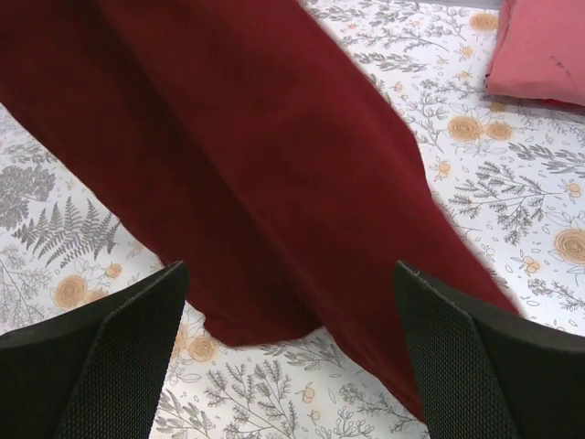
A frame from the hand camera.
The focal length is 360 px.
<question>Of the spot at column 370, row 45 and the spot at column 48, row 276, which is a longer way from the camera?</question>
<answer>the spot at column 370, row 45</answer>
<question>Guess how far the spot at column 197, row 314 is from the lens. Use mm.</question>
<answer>roughly 395mm</answer>
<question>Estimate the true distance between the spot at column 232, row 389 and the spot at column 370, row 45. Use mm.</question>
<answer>roughly 501mm</answer>
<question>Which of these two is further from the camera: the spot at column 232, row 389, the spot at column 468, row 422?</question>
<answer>the spot at column 232, row 389</answer>
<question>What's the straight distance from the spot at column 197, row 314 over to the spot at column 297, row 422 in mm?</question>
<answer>roughly 152mm</answer>
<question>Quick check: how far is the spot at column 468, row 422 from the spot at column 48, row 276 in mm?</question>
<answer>roughly 498mm</answer>
